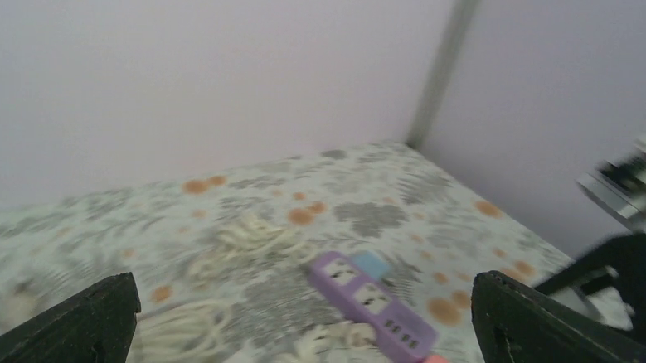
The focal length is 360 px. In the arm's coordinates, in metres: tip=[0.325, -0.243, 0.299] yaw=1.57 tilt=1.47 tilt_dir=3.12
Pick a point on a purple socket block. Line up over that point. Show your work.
Purple socket block: pixel (354, 292)
Spot straight below the gripper: below the picture
Gap right in the picture: about 0.111 m
Gap up in the picture: about 0.219 m
Picture right, in the arm's axes = (cos(yaw), sin(yaw)) = (cos(1.57), sin(1.57)) = (0.001, 1.000)
Picture up, in the arm's axes = (-sin(yaw), cos(yaw)) = (-1.000, 0.001)
Move = gap right * picture right + gap up * picture up = 0.111 * (0.001, 1.000) + 0.219 * (-1.000, 0.001) = (-0.219, 0.111) m
Target = tip + move = (0.325, -0.243) + (-0.219, 0.111) = (0.106, -0.132) m
Length of the move = sqrt((-0.219)^2 + 0.111^2) = 0.246 m
Lined up before the move (within 0.02 m)? 0.246 >= 0.02, so no
